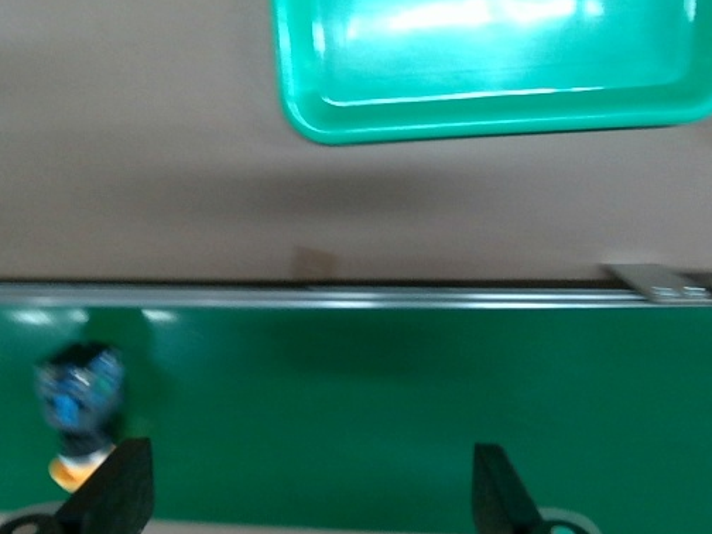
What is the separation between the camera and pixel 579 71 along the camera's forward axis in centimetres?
31.5

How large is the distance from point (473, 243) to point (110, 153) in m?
0.245

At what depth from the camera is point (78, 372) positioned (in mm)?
300

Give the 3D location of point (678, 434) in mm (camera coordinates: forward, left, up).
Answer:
(302, -179, -93)

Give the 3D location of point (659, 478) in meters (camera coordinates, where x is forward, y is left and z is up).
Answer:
(0.310, -0.172, -0.120)

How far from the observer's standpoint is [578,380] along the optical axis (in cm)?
29.8

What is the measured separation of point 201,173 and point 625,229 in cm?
27.2

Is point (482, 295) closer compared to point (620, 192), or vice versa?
point (482, 295)

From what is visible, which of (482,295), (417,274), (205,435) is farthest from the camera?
(417,274)

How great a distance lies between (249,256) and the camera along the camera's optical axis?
0.369 meters

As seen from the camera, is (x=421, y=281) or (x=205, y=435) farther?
(x=421, y=281)

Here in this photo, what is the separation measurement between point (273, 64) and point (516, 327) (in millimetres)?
211

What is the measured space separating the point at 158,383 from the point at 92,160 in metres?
0.157

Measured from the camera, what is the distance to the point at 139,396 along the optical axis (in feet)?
1.074

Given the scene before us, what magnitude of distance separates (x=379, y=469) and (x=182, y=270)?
185 millimetres

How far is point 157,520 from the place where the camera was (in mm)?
355

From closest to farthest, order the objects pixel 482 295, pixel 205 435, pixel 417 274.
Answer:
pixel 482 295 → pixel 205 435 → pixel 417 274

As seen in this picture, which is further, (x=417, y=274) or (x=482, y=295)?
(x=417, y=274)

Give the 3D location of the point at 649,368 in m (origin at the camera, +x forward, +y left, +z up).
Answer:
(0.293, -0.157, -0.054)

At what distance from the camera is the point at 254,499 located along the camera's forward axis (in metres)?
0.339

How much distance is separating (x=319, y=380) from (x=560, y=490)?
0.153 m

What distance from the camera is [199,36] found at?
0.331 m

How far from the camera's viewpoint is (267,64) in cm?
33.2
